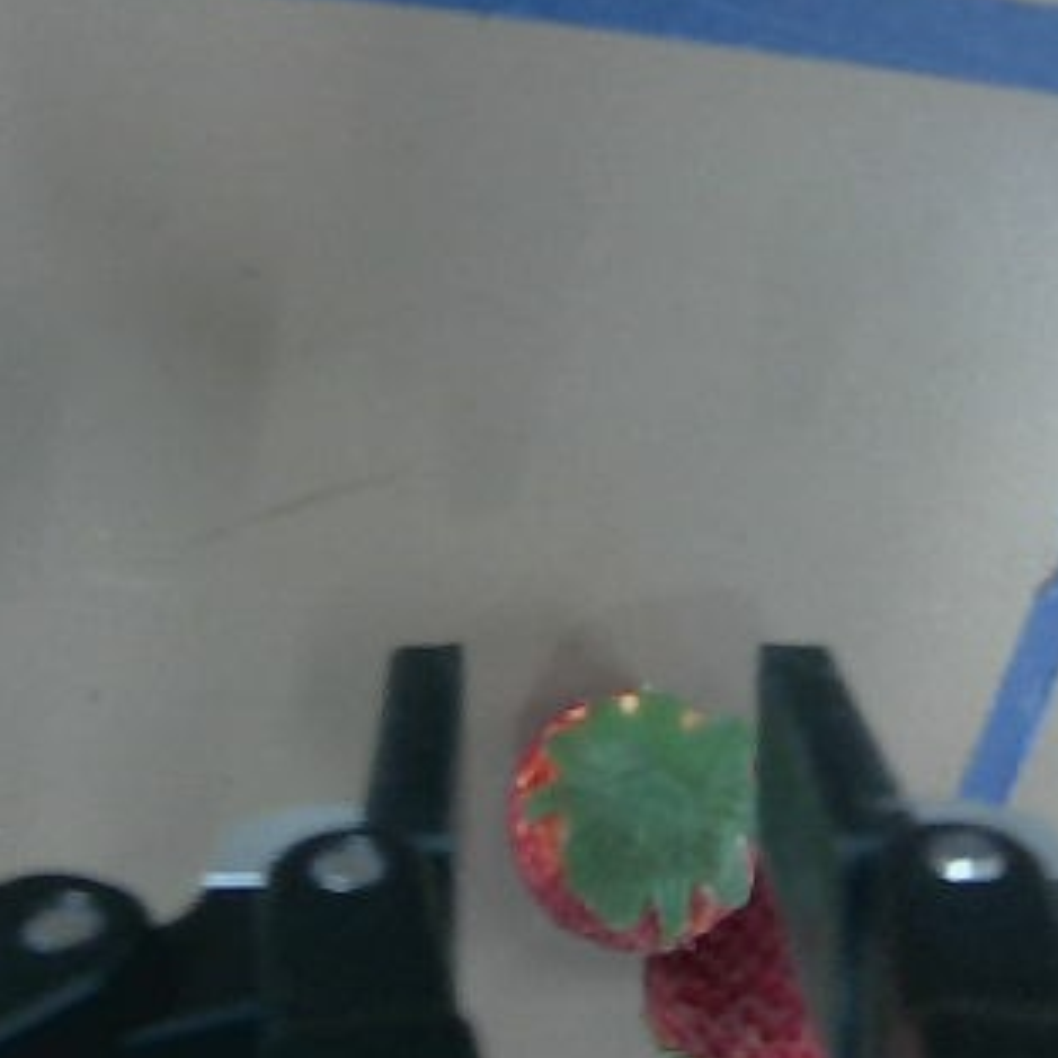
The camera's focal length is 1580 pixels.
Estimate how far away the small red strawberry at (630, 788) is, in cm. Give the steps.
True size ~ 2.9 cm
Endpoints: (630, 691), (630, 951)
Size in the image = 951 - 691 = 260 px
Distance from the camera = focal length * true size / size in the image = 1580 * 2.9 / 260 = 17.6 cm
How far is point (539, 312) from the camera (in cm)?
15.5
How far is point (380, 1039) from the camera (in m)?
0.09
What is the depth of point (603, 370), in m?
0.16
